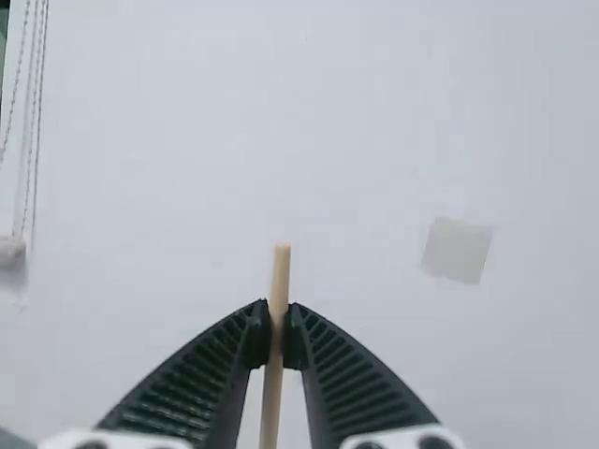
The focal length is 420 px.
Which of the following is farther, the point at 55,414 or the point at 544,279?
the point at 55,414

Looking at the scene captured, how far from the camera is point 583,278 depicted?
37.5 cm

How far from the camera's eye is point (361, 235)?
17.06 inches

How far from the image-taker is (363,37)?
41.9 cm

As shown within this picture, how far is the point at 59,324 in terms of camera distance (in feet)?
1.854

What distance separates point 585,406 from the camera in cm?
38.4

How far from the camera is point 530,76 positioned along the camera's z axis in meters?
0.381

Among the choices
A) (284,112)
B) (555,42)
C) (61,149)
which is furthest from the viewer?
(61,149)

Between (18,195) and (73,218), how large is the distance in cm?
10.2

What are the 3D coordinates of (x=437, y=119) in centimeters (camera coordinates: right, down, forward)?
(13.5, -9.6, 40.4)

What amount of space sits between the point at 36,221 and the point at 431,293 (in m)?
0.511

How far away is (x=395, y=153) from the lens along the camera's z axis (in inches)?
16.44

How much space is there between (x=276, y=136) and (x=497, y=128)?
216 mm

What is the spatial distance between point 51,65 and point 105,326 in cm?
34.0

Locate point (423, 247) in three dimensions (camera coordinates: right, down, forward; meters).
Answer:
(0.125, 0.026, 0.415)

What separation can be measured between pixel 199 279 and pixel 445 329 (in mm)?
271

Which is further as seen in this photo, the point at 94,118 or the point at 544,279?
the point at 94,118

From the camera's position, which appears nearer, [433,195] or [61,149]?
[433,195]

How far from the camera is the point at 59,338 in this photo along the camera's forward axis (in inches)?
22.24

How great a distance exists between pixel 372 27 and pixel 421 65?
0.061m

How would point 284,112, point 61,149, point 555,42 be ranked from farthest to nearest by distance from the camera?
point 61,149 → point 284,112 → point 555,42

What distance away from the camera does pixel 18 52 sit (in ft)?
1.863

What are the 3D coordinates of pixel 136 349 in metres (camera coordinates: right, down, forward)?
(-0.196, 0.159, 0.527)
